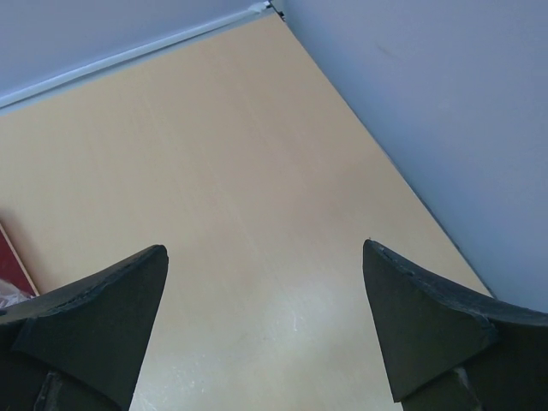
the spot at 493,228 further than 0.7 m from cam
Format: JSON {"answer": false}
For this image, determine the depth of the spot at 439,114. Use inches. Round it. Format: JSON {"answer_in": 13}
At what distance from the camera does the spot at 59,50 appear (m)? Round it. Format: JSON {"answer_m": 0.47}
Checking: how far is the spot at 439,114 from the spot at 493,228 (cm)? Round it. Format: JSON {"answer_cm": 13}
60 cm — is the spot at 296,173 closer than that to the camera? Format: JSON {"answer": true}
